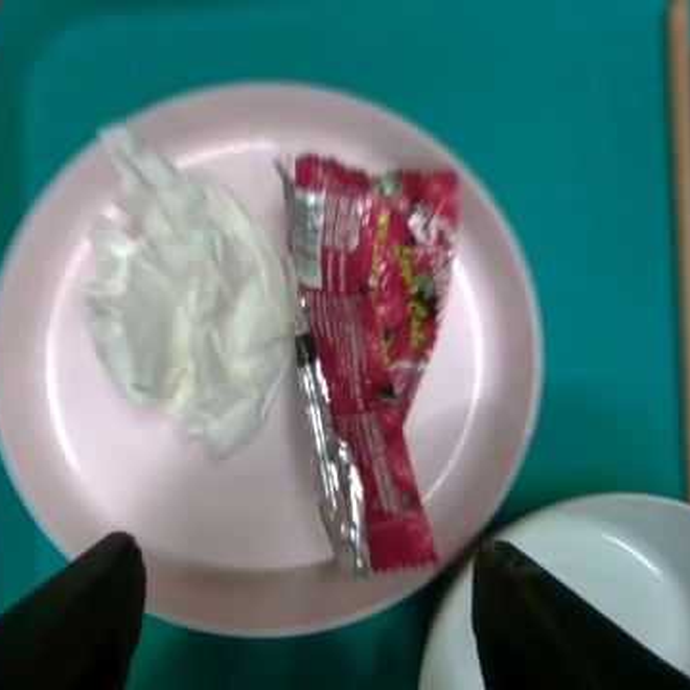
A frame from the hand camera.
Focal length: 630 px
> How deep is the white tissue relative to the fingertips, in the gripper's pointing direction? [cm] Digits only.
11.7
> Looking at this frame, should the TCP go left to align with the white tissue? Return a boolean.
True
